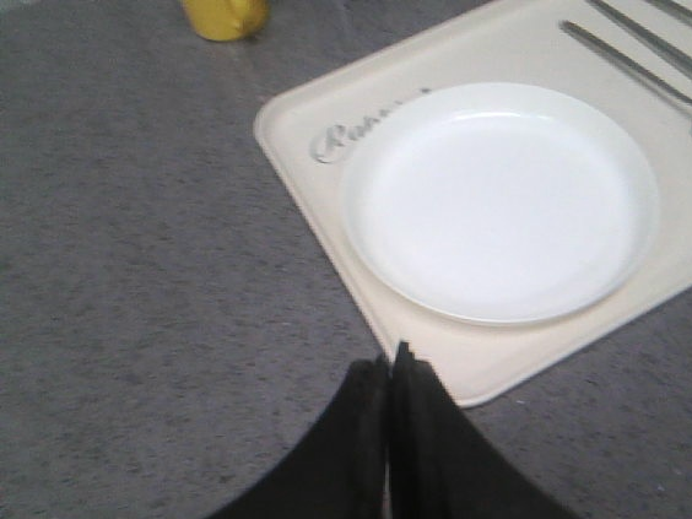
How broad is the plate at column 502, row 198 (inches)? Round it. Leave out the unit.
7
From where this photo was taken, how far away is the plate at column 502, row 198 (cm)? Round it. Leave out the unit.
38
